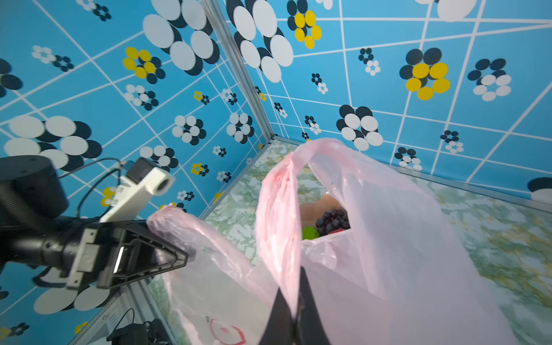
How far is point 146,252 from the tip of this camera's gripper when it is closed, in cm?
24.8

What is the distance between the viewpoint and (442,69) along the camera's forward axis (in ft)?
1.373

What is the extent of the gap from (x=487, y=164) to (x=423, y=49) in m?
0.323

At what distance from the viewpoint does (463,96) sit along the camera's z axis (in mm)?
429

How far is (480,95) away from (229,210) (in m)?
0.775

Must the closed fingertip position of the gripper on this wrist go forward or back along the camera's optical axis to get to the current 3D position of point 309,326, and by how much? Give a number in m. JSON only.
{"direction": "back", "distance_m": 0.035}

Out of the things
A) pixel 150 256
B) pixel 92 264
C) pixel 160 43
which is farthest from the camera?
pixel 160 43

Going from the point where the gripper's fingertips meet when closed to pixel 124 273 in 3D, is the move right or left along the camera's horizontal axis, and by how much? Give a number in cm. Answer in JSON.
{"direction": "left", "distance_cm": 19.8}

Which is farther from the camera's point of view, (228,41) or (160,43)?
(228,41)

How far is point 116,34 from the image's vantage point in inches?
19.82

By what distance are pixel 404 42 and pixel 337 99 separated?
0.766ft

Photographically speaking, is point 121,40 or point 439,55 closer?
point 439,55

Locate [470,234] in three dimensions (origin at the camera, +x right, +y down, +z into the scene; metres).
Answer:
(0.420, 0.149, 0.452)

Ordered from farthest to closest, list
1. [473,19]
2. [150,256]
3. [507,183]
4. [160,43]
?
[160,43]
[507,183]
[473,19]
[150,256]

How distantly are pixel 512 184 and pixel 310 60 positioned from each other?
2.023ft

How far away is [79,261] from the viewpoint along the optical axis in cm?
21.0

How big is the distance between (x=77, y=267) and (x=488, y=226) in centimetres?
73.7

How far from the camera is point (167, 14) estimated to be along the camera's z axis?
0.574 meters

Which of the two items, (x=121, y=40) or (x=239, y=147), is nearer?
(x=121, y=40)

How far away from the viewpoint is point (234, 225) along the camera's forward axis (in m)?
0.683

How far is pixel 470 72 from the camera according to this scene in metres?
0.394

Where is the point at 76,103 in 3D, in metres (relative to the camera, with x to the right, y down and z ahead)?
(-0.537, -0.148, 0.479)

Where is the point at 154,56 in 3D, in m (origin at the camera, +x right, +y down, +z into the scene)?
(-0.411, -0.311, 0.576)

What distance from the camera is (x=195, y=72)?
0.672 m

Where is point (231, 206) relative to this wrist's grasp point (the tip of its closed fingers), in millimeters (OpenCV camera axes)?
(-231, 92, 653)

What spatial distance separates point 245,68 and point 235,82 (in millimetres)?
67

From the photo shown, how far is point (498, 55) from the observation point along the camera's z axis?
1.164 feet
